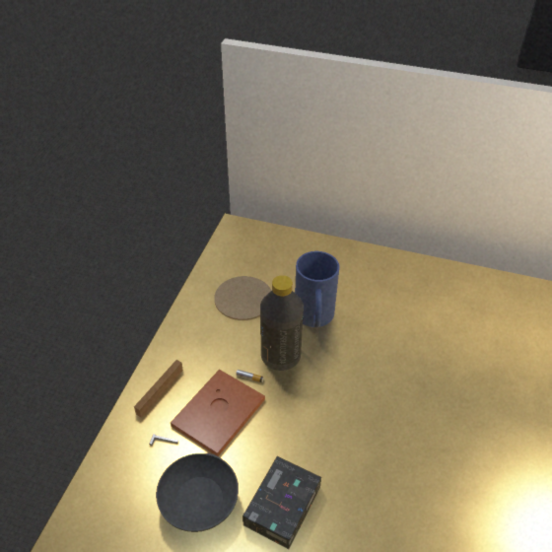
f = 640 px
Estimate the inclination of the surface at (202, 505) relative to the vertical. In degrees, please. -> 90°
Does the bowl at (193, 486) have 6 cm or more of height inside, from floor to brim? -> nope
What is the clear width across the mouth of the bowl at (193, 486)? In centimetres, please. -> 11 cm
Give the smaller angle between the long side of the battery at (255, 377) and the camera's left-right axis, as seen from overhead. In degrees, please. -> 18°
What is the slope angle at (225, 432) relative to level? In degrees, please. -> 1°
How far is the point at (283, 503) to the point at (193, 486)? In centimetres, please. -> 13 cm
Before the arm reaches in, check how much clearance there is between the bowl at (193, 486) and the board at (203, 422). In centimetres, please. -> 2 cm
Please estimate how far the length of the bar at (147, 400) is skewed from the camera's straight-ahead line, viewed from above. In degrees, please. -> 31°
